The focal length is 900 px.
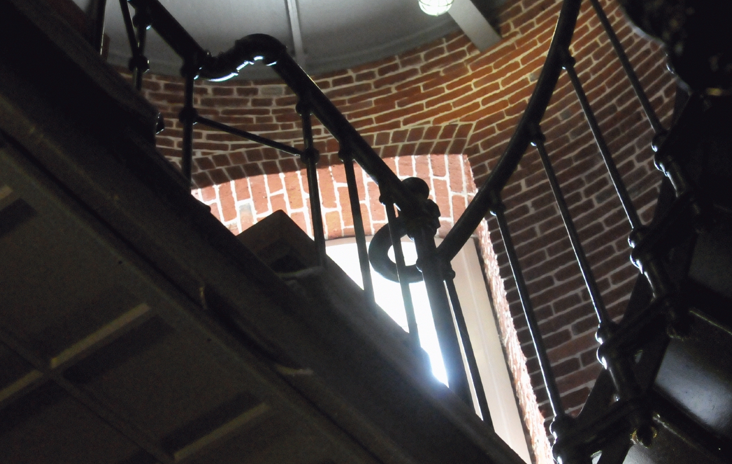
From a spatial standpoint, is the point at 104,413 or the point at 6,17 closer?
the point at 6,17

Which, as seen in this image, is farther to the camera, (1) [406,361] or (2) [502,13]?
(2) [502,13]

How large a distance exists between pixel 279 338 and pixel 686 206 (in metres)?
1.12

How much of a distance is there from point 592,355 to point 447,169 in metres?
1.92

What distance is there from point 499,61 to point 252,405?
512cm

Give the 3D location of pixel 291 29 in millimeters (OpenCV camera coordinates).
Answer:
(-562, -1527, 6921)

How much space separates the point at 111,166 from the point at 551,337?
3.86 metres

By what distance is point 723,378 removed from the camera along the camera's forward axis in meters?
2.39

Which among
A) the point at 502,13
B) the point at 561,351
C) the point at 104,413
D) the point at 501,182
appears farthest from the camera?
the point at 502,13

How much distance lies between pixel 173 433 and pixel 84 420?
0.19 meters

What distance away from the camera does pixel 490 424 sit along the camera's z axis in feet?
7.49

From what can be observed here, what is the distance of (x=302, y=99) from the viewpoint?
110 inches

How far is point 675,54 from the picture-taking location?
90 cm

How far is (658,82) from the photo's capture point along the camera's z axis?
18.5ft

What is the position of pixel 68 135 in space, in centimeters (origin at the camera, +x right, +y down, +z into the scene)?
(-52, -17, 159)

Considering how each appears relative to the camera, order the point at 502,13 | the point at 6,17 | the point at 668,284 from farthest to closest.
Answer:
the point at 502,13 > the point at 668,284 > the point at 6,17

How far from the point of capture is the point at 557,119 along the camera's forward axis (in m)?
6.05

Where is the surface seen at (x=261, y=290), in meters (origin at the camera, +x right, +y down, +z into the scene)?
(-0.21, 0.12, 1.86)

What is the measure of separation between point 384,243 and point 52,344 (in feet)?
3.97

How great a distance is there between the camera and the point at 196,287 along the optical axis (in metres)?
1.74

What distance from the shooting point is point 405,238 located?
275 inches

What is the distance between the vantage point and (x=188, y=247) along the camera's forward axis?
172 centimetres
